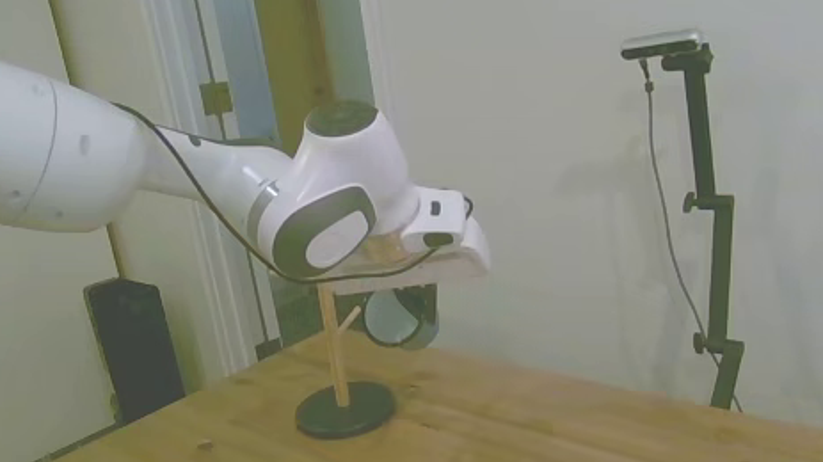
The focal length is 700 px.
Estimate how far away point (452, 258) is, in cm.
79.8
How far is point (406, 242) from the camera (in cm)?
74.6
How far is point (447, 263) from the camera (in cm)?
80.5
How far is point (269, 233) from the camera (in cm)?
64.7
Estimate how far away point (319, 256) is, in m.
0.67
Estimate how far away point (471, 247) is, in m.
0.77
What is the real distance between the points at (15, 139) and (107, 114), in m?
0.07
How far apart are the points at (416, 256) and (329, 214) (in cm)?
17.5
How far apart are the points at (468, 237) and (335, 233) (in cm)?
16.8
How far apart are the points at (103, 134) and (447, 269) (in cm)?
41.5
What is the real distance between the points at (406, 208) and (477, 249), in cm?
10.0
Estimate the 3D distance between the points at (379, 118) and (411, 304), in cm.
28.5
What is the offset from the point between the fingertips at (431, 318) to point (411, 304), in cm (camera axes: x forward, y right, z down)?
-3.9, -2.4, -2.2
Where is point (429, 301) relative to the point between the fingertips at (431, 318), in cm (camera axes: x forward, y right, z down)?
-4.6, -0.2, -2.7
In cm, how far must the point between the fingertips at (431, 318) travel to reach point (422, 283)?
8.9
